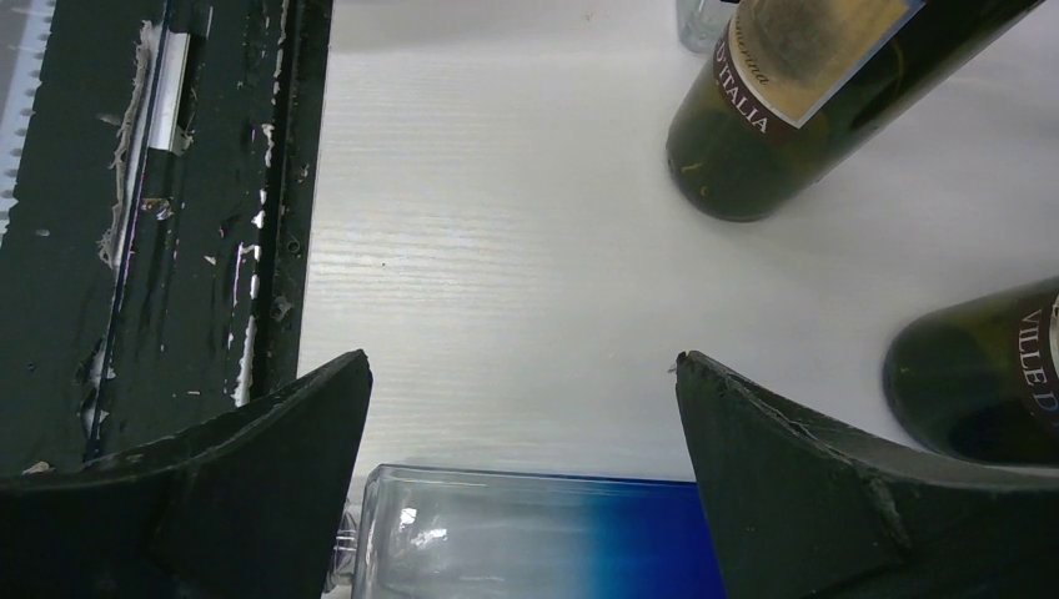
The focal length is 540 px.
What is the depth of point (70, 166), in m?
0.257
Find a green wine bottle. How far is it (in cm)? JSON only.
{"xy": [822, 65], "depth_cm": 17.3}
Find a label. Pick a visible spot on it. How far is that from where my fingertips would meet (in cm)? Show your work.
Where the fingertips would meet: at (521, 362), depth ≈ 15.0 cm
Label: at (1038, 317), depth ≈ 19.2 cm
Forward = object depth - fingertip depth = 19.2 - 15.0 = 4.2 cm
Right of the fingertips ≈ 18.5 cm
Down from the fingertips ≈ -1.1 cm
Total distance = √(forward² + right² + down²) = √(4.2² + 18.5² + (-1.1)²) = 19.0 cm
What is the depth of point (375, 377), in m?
0.248
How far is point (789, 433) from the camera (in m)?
0.088
